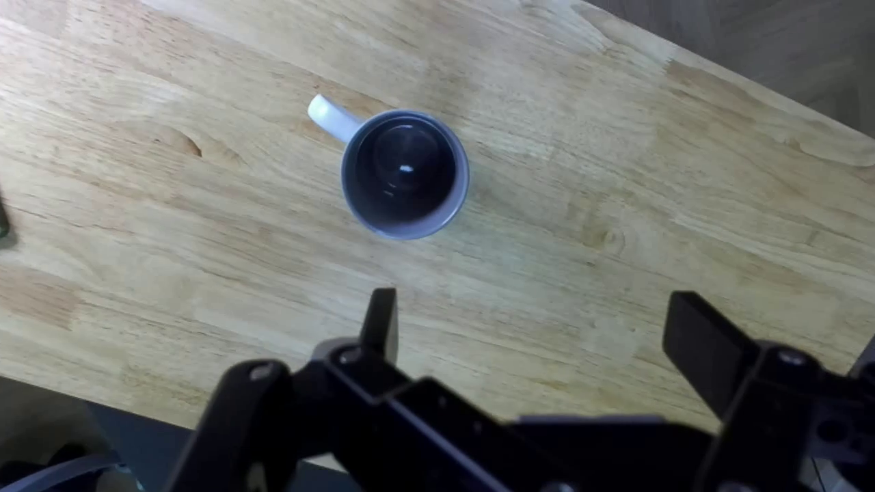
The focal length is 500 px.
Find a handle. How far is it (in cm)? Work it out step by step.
Position in the image: (338, 121)
Endpoints: (310, 103), (355, 133)
Span in pixels = sqrt((355 - 310)**2 + (133 - 103)**2) = 54 px
True span ~ 3.8 cm
Depth = focal length * true span / span in pixels = 500 * 3.8 / 54 = 35.2 cm
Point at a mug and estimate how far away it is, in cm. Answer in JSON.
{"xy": [405, 178], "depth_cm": 44.8}
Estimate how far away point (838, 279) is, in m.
0.513
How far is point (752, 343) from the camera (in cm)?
12.8
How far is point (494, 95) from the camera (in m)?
0.439
